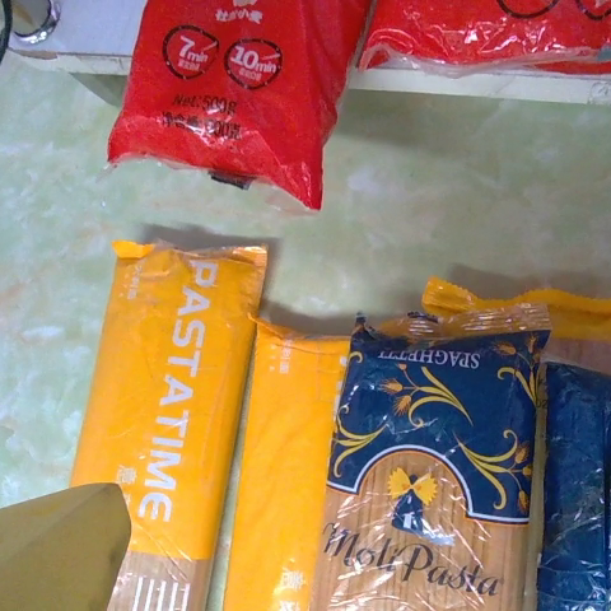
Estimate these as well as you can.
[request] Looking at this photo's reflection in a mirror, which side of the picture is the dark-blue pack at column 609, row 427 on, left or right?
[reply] left
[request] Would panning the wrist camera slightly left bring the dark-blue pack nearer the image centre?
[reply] no
